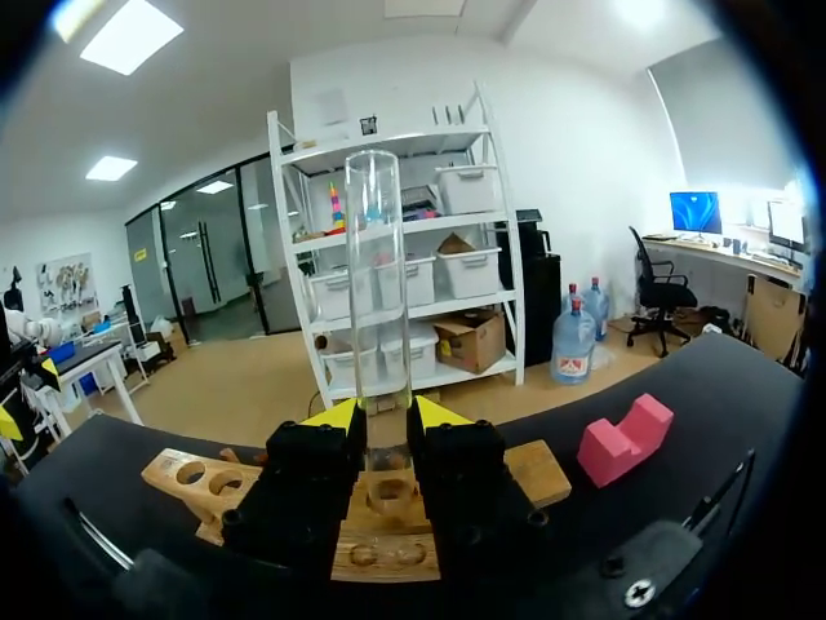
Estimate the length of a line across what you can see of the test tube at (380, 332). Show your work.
True span ≈ 2.1 cm
Endpoints: (351, 334), (406, 332)
Span in pixels = √((406 - 351)² + (334 - 332)²) = 55 px
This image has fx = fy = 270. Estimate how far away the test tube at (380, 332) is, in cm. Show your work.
Distance = focal length × true span / span in pixels = 270 × 2.1 / 55 = 10.3 cm
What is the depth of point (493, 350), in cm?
144.5
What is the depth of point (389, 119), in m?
1.54
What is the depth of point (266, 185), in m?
2.85
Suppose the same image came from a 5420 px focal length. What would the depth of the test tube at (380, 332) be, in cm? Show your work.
Distance = focal length × true span / span in pixels = 5420 × 2.1 / 55 = 206.9 cm
